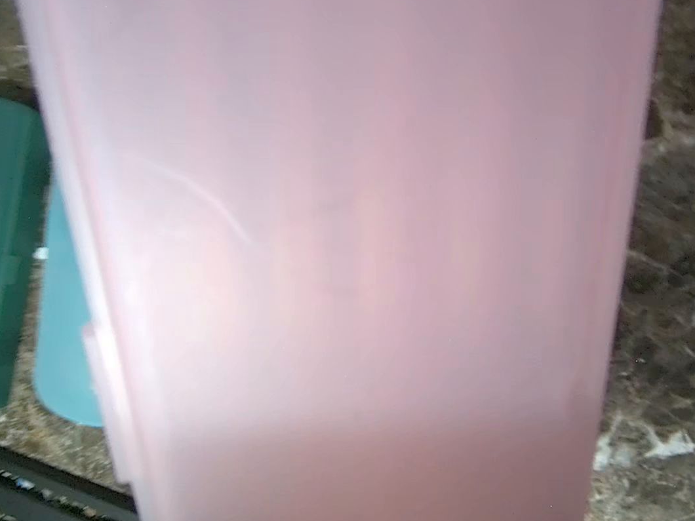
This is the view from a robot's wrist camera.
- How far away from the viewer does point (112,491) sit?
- 28.7 cm
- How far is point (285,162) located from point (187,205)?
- 1.3 cm
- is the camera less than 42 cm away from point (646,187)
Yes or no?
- Yes
